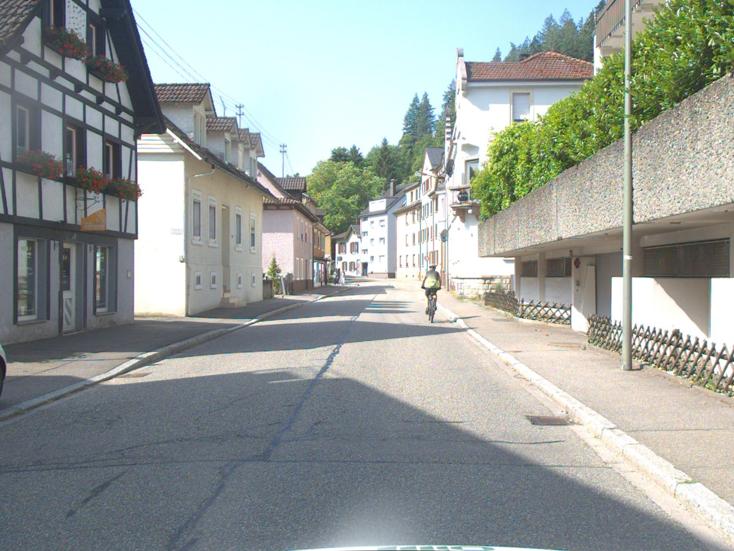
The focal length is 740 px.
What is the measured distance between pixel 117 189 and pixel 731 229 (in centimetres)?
1446

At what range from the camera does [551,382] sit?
9.93 meters

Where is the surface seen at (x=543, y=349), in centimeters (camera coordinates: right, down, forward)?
(338, 135, 1408)

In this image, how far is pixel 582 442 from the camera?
6719 millimetres

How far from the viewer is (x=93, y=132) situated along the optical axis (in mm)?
18605

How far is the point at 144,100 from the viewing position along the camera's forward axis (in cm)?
2098

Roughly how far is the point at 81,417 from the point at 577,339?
1185cm

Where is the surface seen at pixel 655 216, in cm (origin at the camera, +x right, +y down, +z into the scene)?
(399, -77, 1008)

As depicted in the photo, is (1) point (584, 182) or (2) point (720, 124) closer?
(2) point (720, 124)

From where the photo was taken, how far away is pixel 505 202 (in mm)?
24499

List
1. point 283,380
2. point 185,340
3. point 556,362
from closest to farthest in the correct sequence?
1. point 283,380
2. point 556,362
3. point 185,340

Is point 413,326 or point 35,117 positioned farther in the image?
point 413,326

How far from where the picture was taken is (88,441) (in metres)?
7.22

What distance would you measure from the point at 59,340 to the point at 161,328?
473cm

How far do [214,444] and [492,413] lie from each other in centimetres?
310

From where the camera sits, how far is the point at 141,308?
988 inches

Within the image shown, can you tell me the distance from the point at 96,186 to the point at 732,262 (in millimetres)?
13408

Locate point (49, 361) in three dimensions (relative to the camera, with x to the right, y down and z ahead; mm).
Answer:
(-5557, 1440, 13237)

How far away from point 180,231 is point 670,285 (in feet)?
56.4

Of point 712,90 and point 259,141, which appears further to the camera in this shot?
point 259,141

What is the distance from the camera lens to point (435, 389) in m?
9.73

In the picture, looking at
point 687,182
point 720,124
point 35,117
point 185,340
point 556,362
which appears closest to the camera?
point 720,124

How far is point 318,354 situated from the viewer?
13.8 meters
